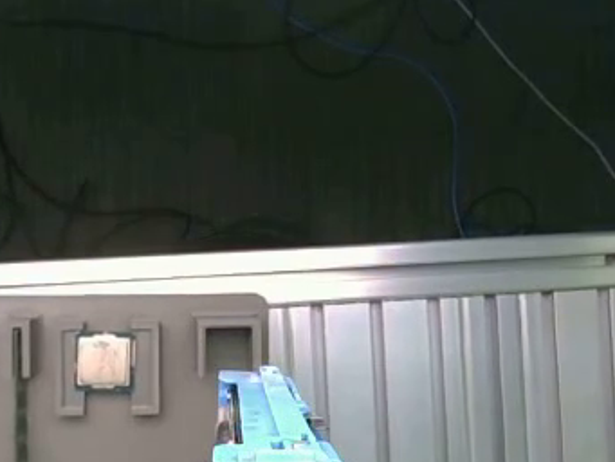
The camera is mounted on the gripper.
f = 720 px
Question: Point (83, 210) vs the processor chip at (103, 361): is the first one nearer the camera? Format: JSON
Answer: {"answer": false}

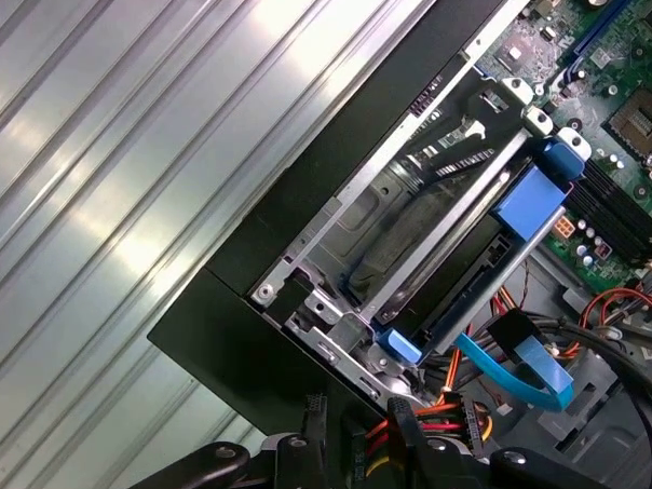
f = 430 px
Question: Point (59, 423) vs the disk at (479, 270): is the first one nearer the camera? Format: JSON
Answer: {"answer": false}

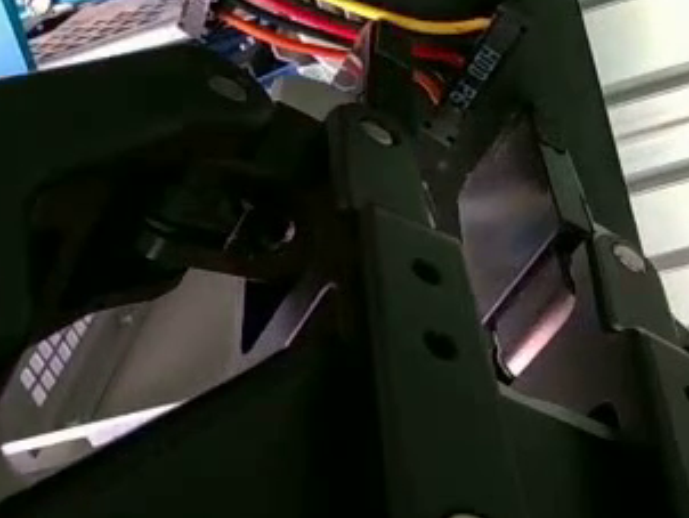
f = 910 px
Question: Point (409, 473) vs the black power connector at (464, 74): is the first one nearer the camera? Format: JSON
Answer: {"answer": true}

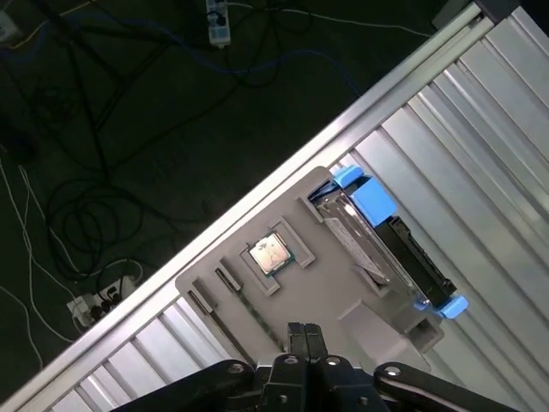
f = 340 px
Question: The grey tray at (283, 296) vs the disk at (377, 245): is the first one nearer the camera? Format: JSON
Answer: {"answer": false}

